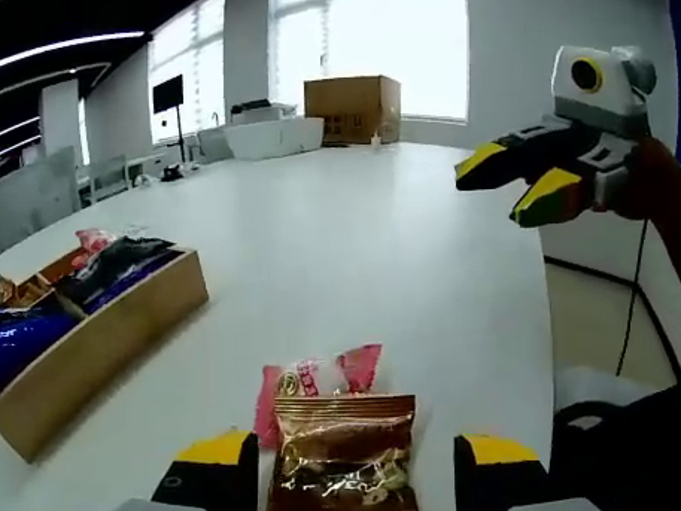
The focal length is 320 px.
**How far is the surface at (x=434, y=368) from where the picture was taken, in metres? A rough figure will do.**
0.17

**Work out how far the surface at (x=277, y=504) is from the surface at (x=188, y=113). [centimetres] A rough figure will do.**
404

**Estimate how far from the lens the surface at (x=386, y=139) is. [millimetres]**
1611

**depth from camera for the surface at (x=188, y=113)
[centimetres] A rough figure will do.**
320

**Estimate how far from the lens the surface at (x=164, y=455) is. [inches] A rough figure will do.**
4

